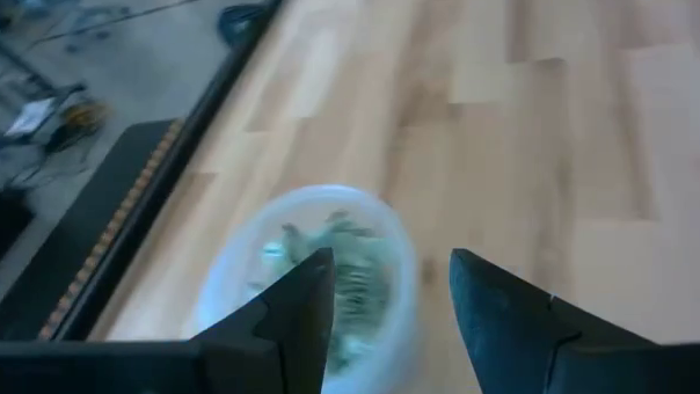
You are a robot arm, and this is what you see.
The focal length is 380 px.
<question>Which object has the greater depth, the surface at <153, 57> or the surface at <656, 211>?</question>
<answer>The surface at <153, 57> is the more distant one.</answer>
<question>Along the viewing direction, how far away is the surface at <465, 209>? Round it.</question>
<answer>0.26 m or so.</answer>
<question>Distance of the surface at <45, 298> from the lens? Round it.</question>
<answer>Looks like 1.67 m.</answer>
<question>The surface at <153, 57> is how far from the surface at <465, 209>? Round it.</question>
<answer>The distance is about 3.10 m.</answer>
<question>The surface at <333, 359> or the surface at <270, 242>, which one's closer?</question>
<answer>The surface at <333, 359> is nearer.</answer>
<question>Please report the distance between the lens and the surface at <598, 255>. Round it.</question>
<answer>Depth: 0.21 m.</answer>
